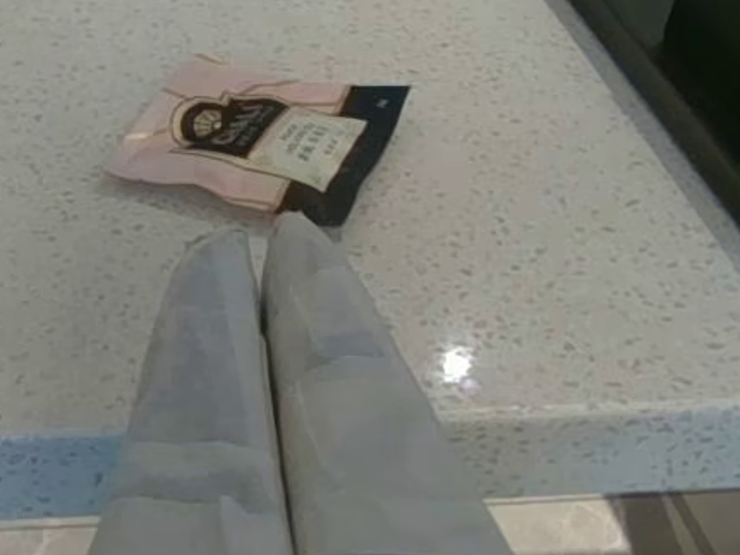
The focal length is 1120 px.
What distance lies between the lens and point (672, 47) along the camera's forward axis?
468 mm

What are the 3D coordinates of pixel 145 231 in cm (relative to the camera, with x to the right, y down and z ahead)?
(-7.6, -1.6, 37.0)

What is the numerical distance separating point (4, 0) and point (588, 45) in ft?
0.820

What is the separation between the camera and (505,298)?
0.366m

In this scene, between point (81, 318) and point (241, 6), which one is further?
point (241, 6)

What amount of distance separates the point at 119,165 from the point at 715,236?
20.3cm

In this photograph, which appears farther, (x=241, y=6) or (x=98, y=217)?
(x=241, y=6)

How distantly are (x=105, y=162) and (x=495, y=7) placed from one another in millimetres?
201

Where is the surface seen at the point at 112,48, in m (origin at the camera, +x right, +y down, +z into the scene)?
(-0.107, -0.095, 0.455)

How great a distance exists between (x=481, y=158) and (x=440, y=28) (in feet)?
0.313

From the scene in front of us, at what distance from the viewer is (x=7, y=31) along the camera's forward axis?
460mm

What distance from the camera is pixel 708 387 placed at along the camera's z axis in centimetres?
34.5

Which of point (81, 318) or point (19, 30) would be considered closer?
point (81, 318)

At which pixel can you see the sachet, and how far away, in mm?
(260,136), 406 mm

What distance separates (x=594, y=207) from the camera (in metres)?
0.409

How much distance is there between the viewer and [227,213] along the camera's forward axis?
381 millimetres

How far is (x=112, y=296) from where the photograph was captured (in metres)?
0.343

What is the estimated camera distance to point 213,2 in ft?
1.619
